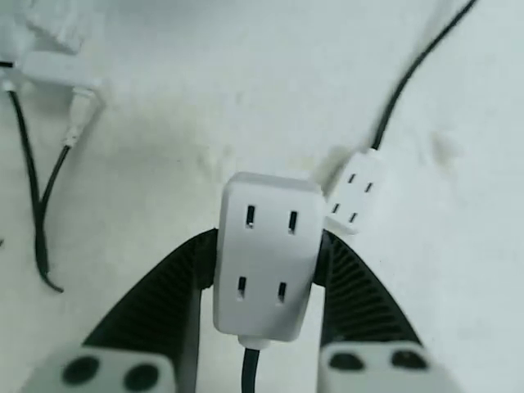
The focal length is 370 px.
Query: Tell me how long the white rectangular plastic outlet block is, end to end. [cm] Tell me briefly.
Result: 5.7 centimeters, roughly.
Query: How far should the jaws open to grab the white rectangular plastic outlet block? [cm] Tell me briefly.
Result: Probably around 3.3 centimeters.
